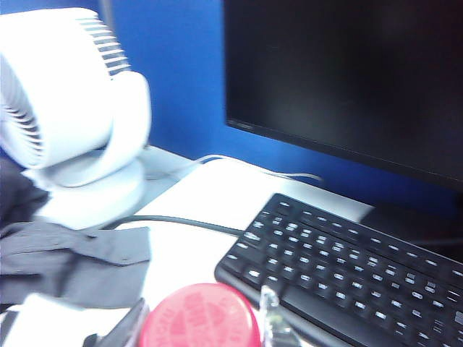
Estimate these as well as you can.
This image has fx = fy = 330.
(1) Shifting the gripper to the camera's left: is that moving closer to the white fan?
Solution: yes
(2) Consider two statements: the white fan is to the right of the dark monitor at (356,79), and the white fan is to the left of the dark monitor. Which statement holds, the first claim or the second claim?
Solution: the second claim
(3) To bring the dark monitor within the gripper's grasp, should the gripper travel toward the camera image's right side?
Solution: yes
